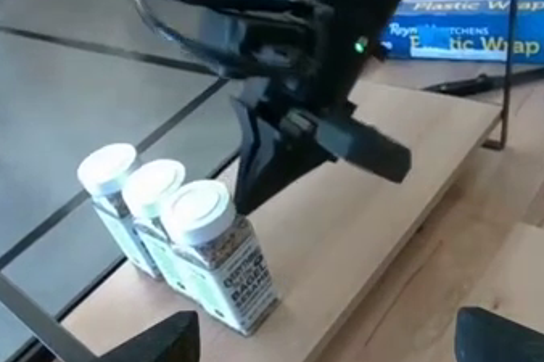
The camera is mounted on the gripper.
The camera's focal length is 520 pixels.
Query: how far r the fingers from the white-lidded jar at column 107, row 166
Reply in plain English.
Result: Close to 295 millimeters.
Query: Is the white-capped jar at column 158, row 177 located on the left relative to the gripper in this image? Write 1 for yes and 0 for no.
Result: 1
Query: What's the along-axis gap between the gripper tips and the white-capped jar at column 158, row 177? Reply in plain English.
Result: The white-capped jar at column 158, row 177: 240 millimeters.
